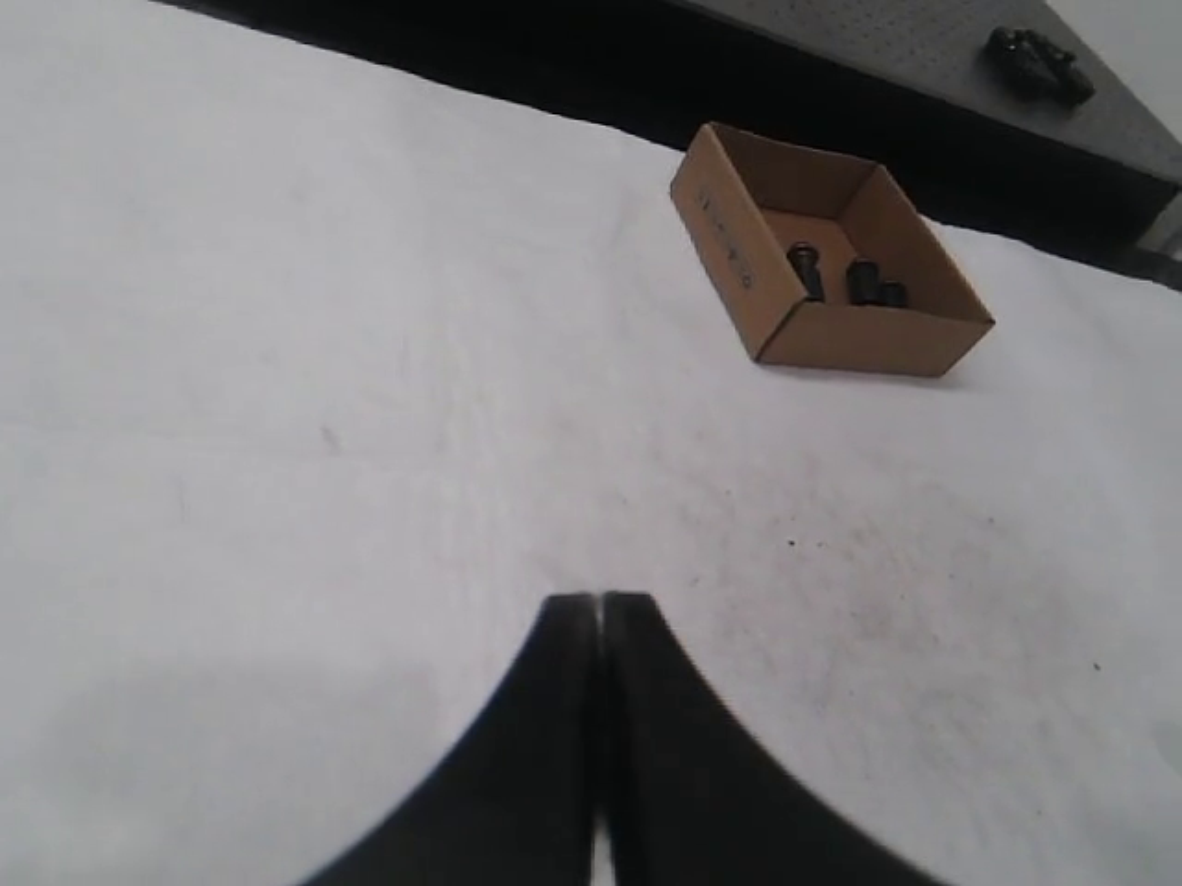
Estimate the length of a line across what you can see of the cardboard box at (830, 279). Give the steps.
Actual size ≈ 18.5 cm
Endpoints: (720, 126), (897, 371)
Size in the image = √((897 − 720)² + (371 − 126)²) = 302 px
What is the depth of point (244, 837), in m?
0.26
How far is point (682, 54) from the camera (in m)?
0.69
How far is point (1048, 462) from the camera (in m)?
0.56
